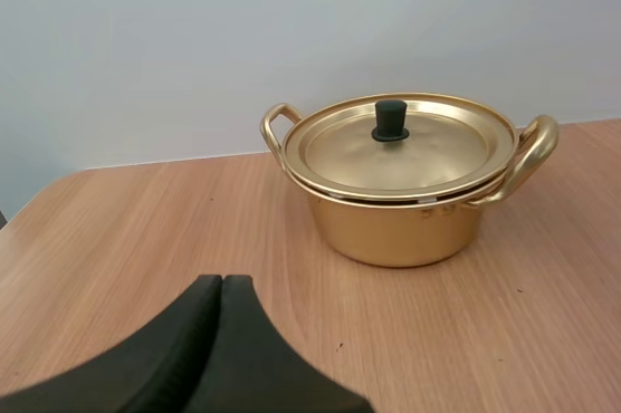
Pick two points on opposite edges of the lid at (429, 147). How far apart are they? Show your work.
True size ≈ 16.2 cm
Edge pixels: (284, 147), (515, 147)
Size in pixels = 515 - 284 = 231 px
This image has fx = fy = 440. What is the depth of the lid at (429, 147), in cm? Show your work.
Depth = focal length · true size / size in pixels = 440 · 16.2 / 231 = 30.9 cm
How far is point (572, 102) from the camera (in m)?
0.445
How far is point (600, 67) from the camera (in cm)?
42.5
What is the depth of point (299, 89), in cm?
46.8
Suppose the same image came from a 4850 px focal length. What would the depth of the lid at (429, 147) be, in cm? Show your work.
Depth = focal length · true size / size in pixels = 4850 · 16.2 / 231 = 340.1 cm
